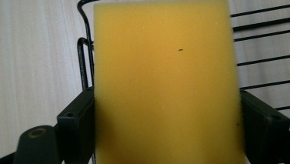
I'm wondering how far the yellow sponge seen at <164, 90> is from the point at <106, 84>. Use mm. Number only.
25
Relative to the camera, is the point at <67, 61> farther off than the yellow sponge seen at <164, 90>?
Yes.
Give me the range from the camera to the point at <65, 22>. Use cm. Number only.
16.6
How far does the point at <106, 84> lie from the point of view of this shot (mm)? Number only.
71
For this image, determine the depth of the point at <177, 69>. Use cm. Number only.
6.9
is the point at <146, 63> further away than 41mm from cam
Yes.
